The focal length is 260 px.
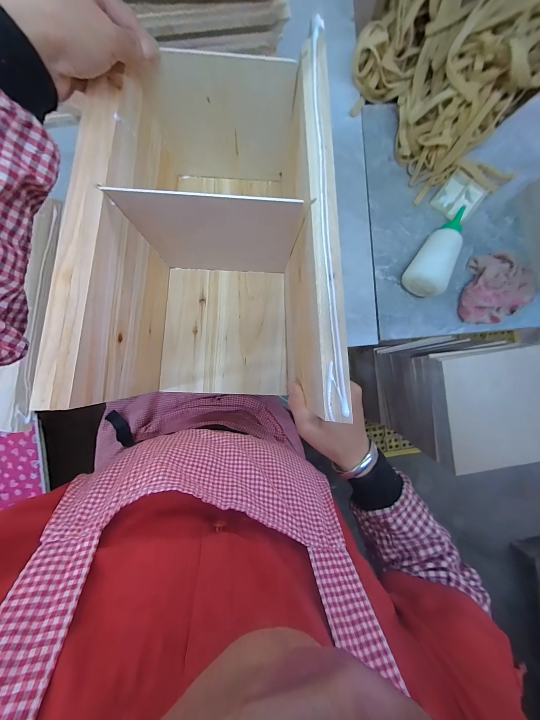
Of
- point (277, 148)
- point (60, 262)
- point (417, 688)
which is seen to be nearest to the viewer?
point (417, 688)

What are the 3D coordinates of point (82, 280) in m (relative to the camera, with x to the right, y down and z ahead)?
(-0.164, -0.070, 0.230)

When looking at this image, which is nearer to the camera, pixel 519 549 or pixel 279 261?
pixel 279 261

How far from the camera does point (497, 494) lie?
1.312 m

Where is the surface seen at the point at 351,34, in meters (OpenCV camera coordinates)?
(0.137, -0.549, 0.443)

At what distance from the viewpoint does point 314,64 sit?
9.62 inches

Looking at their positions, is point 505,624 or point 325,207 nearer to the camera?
point 325,207

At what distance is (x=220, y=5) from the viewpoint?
1.002ft

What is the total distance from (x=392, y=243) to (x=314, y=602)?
48.8 centimetres

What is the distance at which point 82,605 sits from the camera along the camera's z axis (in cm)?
14.0

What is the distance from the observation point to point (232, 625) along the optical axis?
0.148 m

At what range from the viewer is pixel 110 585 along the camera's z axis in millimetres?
150

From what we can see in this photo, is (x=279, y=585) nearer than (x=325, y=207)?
Yes

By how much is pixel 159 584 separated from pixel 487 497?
178.0 centimetres

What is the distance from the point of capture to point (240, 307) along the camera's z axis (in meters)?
0.426

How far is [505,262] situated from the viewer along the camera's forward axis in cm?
43.9

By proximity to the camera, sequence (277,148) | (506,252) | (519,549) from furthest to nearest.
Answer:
(519,549) → (506,252) → (277,148)

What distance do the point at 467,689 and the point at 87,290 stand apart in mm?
401

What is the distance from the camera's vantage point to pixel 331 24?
430mm

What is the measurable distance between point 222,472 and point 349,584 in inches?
4.97

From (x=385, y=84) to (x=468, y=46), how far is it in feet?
0.356

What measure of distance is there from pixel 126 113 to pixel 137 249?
0.419ft

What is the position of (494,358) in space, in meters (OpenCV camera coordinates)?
(0.358, -0.003, 0.418)
